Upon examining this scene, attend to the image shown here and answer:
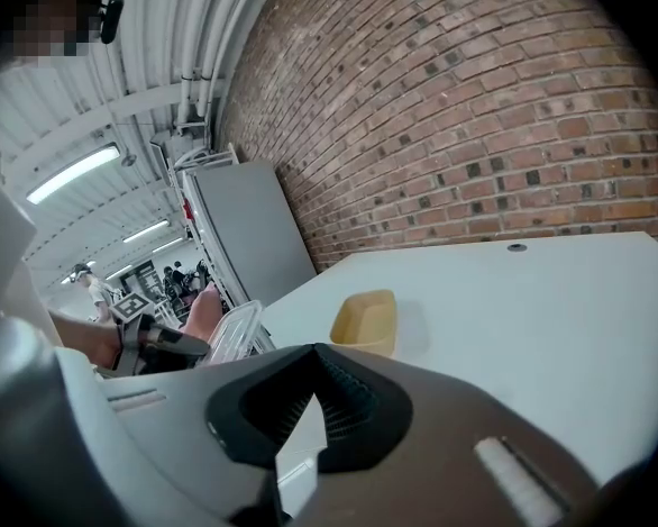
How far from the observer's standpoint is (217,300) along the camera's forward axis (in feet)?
3.583

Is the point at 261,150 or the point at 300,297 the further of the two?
the point at 261,150

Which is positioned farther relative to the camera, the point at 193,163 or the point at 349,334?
the point at 193,163

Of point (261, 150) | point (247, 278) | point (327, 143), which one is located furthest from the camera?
point (261, 150)

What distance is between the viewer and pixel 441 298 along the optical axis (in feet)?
1.089

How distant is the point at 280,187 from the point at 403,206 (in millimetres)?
795

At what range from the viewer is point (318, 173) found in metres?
0.860

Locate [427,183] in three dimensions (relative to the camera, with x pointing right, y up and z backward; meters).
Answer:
(0.350, 0.282, -0.527)

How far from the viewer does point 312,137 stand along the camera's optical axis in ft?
2.507

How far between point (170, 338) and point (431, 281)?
55.8 cm

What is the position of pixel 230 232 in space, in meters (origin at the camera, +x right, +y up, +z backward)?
(-0.538, 0.174, -0.838)

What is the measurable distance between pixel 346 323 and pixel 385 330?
85 millimetres

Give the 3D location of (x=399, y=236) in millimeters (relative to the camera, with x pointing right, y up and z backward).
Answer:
(305, 117, -706)

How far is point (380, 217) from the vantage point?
2.399ft

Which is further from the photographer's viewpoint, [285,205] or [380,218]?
[285,205]

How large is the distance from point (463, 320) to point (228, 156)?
1959 mm

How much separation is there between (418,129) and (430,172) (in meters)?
0.153

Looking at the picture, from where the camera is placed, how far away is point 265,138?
3.369 ft

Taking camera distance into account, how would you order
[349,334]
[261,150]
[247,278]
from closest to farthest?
[349,334]
[247,278]
[261,150]

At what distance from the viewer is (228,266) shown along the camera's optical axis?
0.822 m

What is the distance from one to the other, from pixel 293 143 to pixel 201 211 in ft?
2.151

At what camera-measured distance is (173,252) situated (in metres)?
3.744

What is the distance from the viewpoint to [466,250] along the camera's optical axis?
1.526ft
